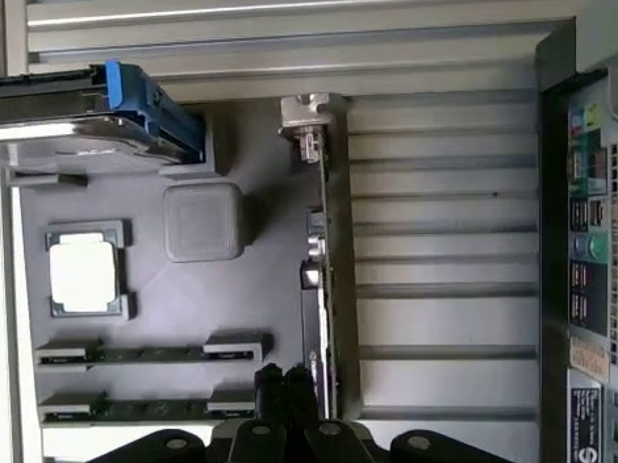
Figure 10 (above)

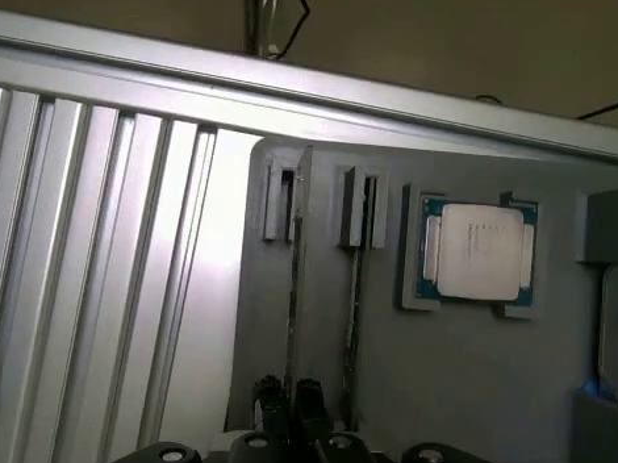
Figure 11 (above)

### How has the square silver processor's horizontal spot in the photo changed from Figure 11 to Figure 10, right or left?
Left.

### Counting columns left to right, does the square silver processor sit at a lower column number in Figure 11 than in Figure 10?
No.

